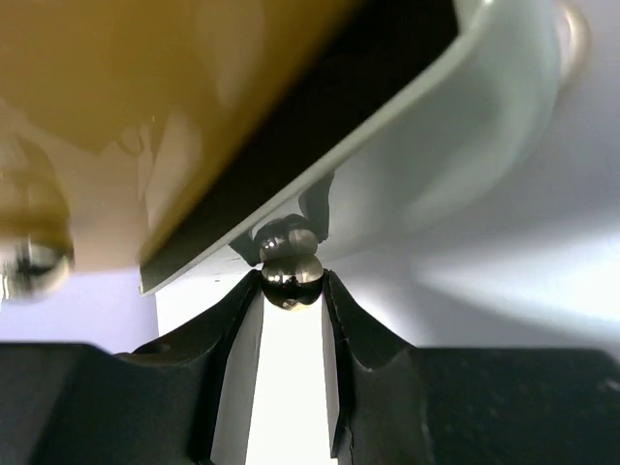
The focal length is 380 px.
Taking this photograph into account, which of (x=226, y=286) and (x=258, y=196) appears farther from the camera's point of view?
(x=226, y=286)

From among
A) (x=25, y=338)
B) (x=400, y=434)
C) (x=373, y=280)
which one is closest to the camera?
(x=400, y=434)

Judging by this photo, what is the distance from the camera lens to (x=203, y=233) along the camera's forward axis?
12.0cm

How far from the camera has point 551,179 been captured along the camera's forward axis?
0.113m

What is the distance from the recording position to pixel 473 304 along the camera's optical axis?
139 mm

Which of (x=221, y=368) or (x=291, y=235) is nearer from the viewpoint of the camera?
(x=221, y=368)

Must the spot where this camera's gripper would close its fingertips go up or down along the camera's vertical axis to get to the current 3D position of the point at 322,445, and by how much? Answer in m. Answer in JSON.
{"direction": "down", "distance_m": 0.113}

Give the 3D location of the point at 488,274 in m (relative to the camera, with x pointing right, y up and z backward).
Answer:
(0.063, -0.013, -0.133)

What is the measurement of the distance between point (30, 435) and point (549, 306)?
0.129 meters

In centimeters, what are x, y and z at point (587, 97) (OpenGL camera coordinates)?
(7.7, 3.9, -10.4)

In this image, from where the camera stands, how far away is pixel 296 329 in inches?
10.04

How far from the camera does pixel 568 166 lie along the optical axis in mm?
109

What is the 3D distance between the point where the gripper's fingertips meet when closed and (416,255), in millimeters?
53

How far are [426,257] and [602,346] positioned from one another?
0.066 m

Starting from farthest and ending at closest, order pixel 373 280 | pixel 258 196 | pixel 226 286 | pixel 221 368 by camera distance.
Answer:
1. pixel 226 286
2. pixel 373 280
3. pixel 258 196
4. pixel 221 368

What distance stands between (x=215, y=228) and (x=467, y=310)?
9.6 cm

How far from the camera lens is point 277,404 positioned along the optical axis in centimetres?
28.9

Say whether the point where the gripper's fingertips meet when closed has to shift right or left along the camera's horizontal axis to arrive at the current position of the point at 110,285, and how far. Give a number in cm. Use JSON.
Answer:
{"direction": "left", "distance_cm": 39.4}

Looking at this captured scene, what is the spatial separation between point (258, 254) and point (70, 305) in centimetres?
74.3

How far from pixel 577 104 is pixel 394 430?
110 mm

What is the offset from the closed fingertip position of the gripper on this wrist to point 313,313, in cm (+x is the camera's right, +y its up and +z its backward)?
(0.8, -3.0, -8.7)

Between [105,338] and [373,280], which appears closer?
[373,280]

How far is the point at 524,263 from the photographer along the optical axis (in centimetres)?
12.2

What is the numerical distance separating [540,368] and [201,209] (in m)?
0.104

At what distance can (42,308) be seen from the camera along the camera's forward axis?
2.295 feet

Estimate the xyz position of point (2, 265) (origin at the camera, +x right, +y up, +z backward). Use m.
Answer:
(-0.078, -0.007, -0.095)

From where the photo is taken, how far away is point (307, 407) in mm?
249
